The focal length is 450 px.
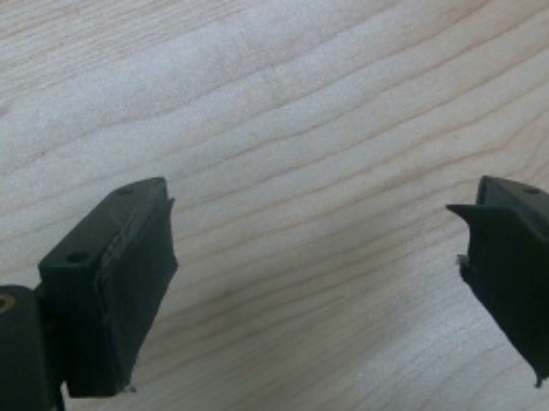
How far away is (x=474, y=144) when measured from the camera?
130 mm

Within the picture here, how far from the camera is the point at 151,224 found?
0.297 ft

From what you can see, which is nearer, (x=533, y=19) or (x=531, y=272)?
(x=531, y=272)

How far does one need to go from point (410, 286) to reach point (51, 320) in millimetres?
89

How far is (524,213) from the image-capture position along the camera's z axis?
85 mm

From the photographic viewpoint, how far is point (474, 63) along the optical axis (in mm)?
133

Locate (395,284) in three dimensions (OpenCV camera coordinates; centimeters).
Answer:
(3.3, 2.2, 12.3)

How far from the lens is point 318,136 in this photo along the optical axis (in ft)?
0.421

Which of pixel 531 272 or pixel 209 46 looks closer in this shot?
pixel 531 272

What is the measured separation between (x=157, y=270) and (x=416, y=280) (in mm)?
70

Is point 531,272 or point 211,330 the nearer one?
point 531,272

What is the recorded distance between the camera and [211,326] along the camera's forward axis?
4.72 inches

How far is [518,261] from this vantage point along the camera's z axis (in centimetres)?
8.4

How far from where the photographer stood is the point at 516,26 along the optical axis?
13.6cm

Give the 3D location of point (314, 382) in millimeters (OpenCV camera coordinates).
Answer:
(11, 47, 119)

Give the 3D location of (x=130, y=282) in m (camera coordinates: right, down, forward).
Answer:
(-0.025, 0.014, 0.080)

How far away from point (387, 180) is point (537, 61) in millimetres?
60

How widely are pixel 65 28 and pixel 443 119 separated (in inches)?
4.35

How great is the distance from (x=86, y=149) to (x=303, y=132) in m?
0.060

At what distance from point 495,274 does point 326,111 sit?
0.064 m

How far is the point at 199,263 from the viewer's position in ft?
0.401
